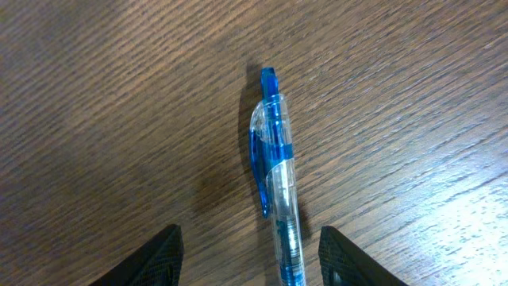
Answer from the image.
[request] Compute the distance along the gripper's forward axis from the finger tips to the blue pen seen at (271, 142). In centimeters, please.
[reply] Still 1.1 cm.
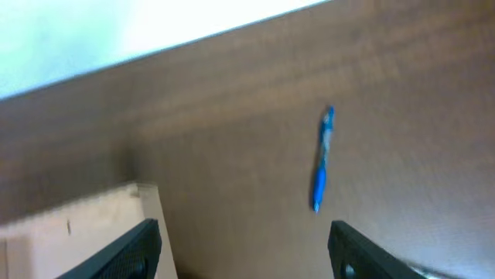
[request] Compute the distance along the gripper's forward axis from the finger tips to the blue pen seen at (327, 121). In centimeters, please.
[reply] Still 25.6 cm.
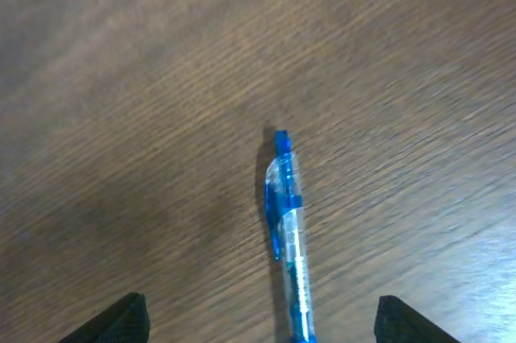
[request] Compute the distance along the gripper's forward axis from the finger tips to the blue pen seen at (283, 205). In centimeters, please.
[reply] Still 5.5 cm.
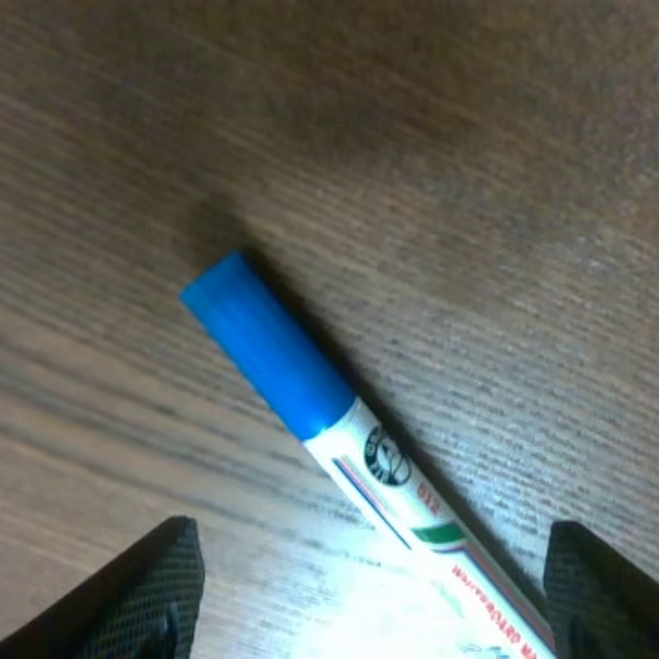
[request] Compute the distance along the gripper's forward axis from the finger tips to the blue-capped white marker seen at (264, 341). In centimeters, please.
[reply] Still 3.0 cm.
